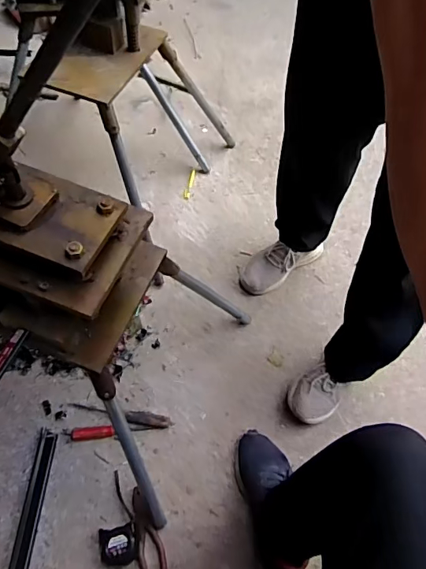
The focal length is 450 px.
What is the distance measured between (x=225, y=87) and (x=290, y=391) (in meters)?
1.17

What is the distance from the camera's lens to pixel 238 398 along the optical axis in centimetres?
104.4

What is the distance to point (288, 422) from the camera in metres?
1.02

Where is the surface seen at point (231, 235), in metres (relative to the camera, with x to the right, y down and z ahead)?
(0.052, -0.142, 1.317)

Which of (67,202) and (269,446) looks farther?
(269,446)

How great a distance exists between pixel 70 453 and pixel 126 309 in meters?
0.38

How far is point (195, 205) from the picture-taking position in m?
1.37

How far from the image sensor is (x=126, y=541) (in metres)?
0.83

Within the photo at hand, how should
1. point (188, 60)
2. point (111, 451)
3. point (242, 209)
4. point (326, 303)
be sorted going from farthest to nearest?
point (188, 60), point (242, 209), point (326, 303), point (111, 451)

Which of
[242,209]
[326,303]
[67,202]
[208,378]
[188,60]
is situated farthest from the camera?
[188,60]

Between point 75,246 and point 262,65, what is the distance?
4.693ft

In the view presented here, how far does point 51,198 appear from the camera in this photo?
658 millimetres

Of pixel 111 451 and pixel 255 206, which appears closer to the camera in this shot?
pixel 111 451

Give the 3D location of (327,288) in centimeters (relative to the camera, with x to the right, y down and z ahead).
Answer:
(31.3, 1.0, 124.0)

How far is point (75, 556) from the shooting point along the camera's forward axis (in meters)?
0.85

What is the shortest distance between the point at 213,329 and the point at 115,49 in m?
0.70

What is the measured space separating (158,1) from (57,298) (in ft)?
6.09

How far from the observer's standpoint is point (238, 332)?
1139mm

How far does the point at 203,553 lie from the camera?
0.88 metres

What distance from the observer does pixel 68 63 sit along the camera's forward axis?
1.04 metres

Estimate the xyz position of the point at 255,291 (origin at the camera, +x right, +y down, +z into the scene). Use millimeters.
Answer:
(112, 20, 1195)

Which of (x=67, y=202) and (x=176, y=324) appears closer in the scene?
(x=67, y=202)

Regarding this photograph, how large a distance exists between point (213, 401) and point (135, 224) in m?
0.50
